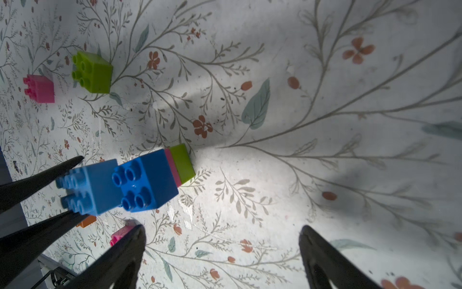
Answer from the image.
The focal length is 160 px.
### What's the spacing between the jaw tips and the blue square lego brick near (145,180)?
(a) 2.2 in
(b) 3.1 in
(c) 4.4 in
(a)

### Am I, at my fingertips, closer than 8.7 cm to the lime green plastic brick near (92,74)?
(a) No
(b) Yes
(a)

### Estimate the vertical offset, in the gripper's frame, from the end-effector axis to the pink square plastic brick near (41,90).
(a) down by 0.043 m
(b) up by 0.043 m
(b)

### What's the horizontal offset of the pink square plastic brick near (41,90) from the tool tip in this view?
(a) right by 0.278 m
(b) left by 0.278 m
(b)

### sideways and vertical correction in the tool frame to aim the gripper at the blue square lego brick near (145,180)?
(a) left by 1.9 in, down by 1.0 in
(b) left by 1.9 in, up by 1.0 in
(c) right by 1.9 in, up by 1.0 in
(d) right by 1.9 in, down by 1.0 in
(b)

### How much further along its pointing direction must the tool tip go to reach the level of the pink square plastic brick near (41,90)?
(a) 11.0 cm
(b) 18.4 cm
(b)

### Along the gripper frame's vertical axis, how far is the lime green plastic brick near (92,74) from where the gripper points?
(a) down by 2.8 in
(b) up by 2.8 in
(b)

